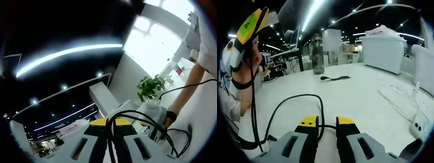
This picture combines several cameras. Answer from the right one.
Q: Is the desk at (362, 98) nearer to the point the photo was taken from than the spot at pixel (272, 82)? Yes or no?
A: yes
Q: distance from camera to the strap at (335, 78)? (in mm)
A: Its depth is about 333 millimetres.
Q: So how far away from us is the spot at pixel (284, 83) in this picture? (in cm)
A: I'd say 32 centimetres.
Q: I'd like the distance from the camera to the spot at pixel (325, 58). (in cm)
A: I'd say 214 centimetres.
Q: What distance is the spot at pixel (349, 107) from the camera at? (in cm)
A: Somewhere near 16 centimetres.
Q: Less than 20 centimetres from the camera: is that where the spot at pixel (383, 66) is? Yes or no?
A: no
